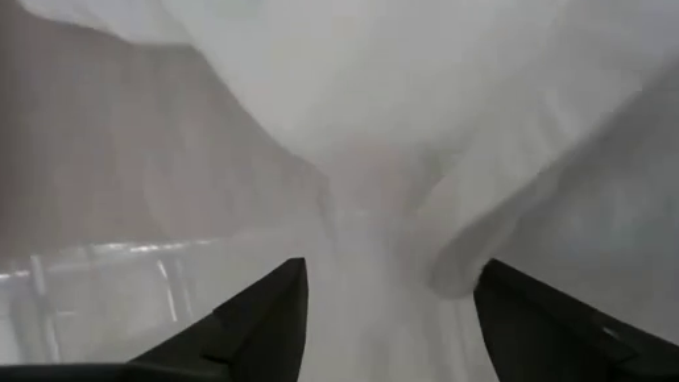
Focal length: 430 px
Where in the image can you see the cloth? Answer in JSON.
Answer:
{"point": [373, 96]}
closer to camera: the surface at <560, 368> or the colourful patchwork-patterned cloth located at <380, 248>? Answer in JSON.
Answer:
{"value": null}
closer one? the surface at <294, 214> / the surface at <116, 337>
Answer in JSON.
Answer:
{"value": "surface at <294, 214>"}
